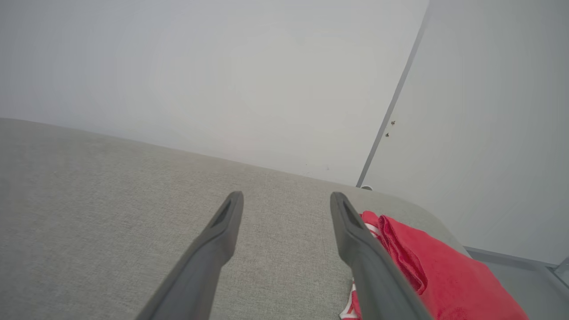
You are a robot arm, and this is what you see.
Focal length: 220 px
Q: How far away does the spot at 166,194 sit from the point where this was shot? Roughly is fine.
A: 12 inches
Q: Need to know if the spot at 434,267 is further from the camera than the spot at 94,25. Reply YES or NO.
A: NO
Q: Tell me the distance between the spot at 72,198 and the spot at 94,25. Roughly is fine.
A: 16 inches
